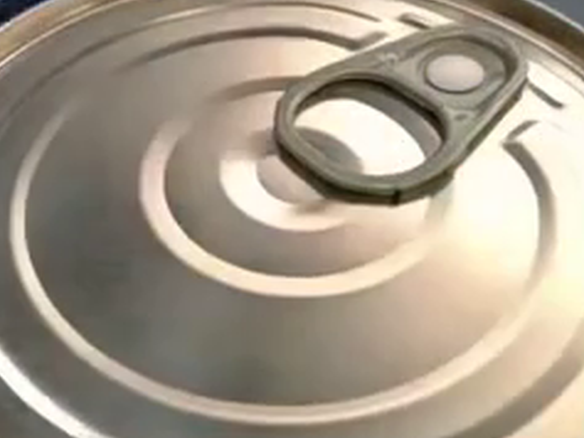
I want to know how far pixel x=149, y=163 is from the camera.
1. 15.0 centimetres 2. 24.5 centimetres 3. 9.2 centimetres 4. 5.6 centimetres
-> 3
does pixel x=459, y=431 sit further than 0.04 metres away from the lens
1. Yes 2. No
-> 1
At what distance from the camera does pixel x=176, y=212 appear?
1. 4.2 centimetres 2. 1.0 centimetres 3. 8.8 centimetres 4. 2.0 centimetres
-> 3
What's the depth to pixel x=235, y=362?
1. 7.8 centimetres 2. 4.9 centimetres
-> 1
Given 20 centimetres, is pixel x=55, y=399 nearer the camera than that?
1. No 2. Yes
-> 2
